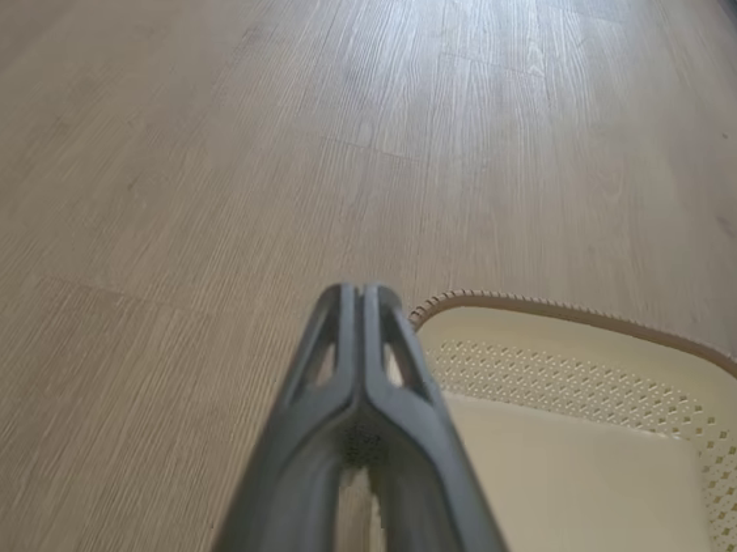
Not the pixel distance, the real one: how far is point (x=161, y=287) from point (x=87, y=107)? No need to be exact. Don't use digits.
Thirty-one centimetres
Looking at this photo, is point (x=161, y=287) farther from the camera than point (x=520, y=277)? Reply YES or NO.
NO
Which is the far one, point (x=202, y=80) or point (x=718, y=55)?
Point (x=718, y=55)
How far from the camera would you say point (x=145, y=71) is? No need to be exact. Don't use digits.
Eighty-six centimetres
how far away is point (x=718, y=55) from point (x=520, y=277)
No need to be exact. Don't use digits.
Eighty-seven centimetres
